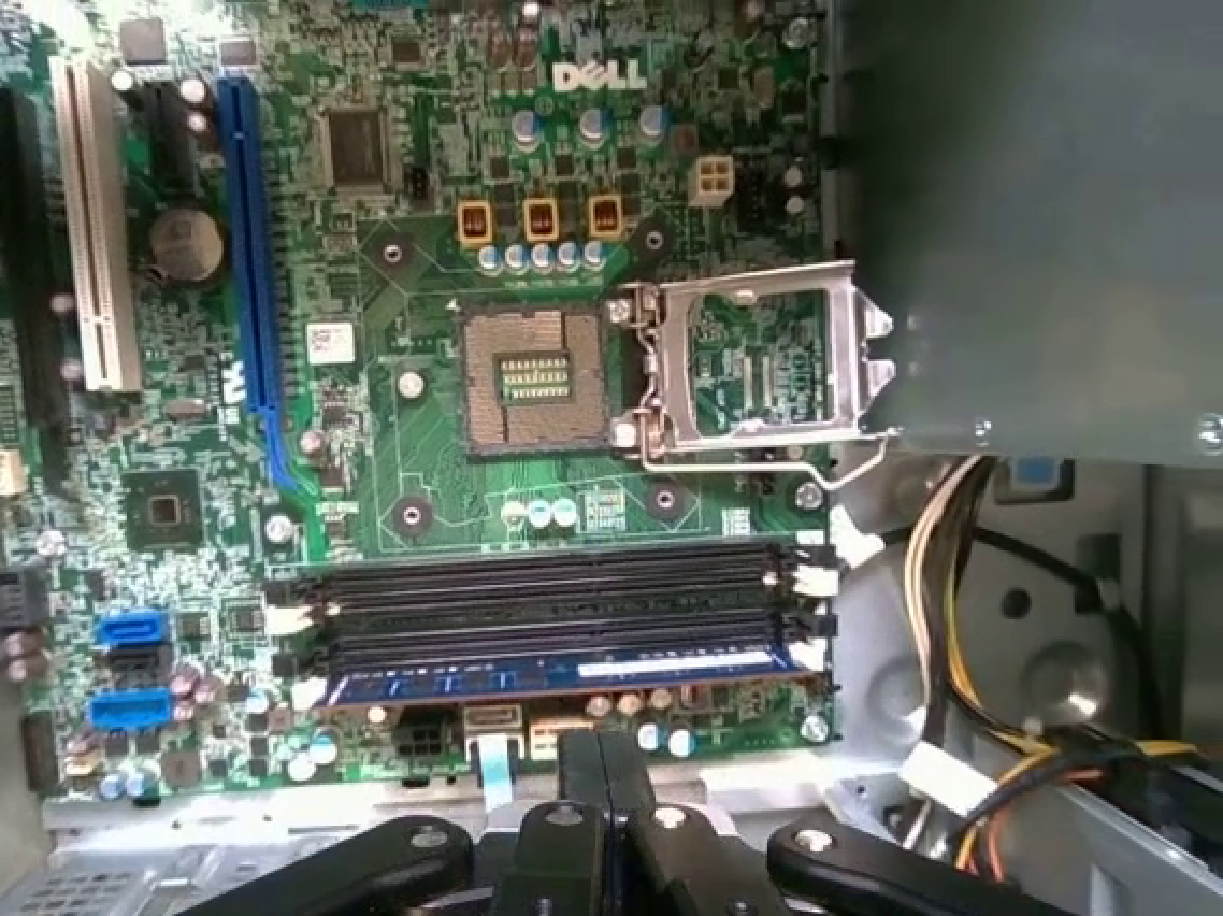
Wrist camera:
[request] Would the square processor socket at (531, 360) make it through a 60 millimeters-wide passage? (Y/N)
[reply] Y
